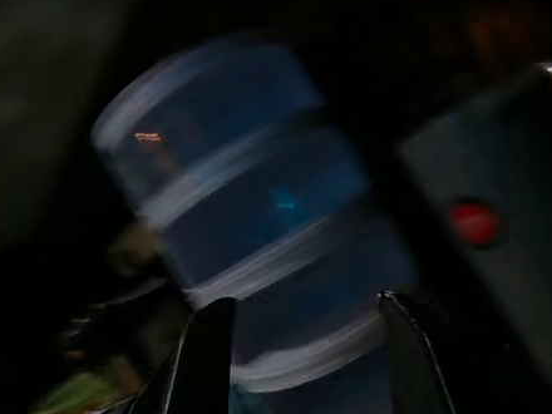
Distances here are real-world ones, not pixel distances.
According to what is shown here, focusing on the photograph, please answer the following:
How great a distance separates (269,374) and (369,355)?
0.101 metres

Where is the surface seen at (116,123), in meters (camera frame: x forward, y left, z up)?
(0.494, 0.156, 0.082)

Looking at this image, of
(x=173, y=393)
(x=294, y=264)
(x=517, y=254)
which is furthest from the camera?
(x=294, y=264)

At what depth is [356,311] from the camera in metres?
0.493

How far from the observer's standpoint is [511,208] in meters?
0.364

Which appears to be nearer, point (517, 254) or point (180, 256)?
point (517, 254)

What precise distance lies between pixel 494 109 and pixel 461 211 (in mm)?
81

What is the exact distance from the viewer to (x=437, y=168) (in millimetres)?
391

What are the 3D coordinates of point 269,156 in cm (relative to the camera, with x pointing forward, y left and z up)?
(48.4, 0.6, 4.9)

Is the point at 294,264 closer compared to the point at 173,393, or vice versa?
the point at 173,393

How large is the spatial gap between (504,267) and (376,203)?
161mm

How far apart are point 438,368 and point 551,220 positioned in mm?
323

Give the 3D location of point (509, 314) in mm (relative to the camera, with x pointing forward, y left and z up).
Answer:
(409, -193, -88)

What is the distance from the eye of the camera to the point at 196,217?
0.484 meters

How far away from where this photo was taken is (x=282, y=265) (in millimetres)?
475

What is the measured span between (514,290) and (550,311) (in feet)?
0.093

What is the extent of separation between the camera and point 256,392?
0.499 metres

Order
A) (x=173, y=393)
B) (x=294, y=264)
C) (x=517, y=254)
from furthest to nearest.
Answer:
(x=294, y=264), (x=517, y=254), (x=173, y=393)

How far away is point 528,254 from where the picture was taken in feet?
1.202

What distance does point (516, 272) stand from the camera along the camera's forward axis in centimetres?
37.8

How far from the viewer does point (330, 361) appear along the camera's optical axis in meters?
0.453

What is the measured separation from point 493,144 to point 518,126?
0.78 inches
